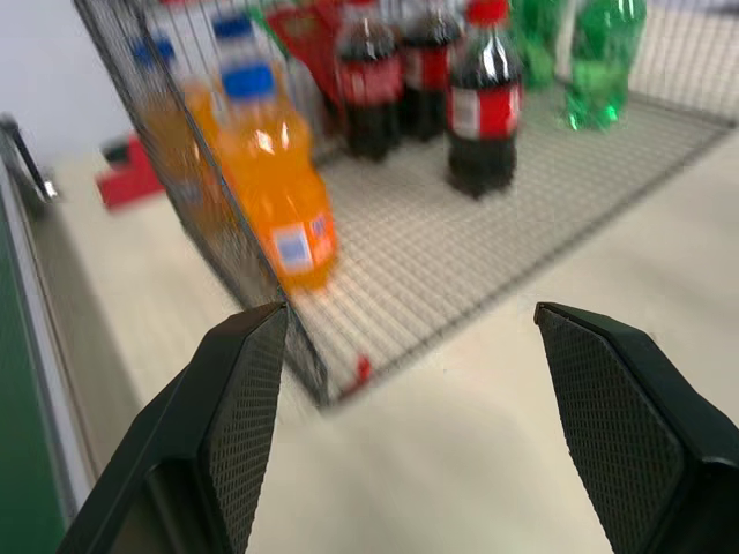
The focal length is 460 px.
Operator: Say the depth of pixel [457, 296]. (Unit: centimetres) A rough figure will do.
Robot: Around 32cm.
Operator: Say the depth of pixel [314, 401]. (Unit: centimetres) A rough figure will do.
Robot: Around 27cm.
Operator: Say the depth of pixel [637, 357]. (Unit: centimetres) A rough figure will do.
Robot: Around 7cm.
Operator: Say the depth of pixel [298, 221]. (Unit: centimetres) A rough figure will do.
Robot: Around 29cm.
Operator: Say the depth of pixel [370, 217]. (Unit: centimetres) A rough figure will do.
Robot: Around 40cm.
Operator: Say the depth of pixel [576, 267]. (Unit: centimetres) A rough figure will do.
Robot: Around 33cm.
